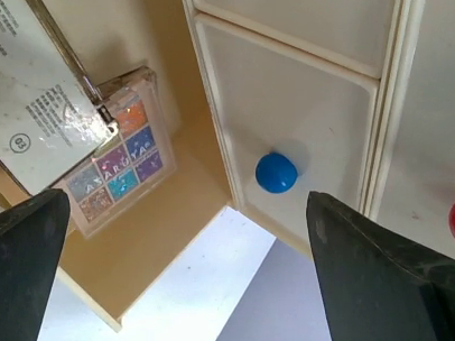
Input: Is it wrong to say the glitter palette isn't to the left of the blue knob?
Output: yes
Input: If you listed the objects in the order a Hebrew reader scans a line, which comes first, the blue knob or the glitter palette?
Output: the blue knob
